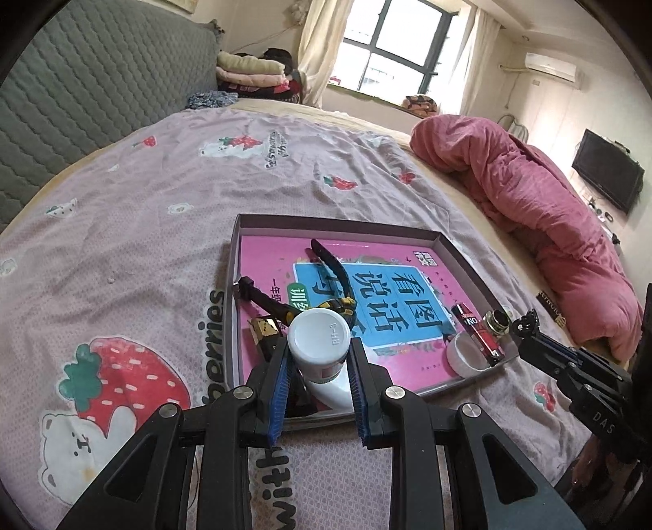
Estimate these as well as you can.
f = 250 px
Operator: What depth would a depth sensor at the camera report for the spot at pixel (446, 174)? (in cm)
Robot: Approximately 88.8 centimetres
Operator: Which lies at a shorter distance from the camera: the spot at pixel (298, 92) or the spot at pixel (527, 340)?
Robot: The spot at pixel (527, 340)
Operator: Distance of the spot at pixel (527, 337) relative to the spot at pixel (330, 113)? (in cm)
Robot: Approximately 163.9 centimetres
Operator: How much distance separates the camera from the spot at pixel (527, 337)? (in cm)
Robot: Approximately 13.6 centimetres
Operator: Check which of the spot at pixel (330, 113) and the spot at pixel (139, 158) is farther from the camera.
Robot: The spot at pixel (330, 113)
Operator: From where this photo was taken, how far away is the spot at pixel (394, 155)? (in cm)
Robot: Approximately 67.7 centimetres
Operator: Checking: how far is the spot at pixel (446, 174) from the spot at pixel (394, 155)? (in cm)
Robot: Approximately 37.0 centimetres
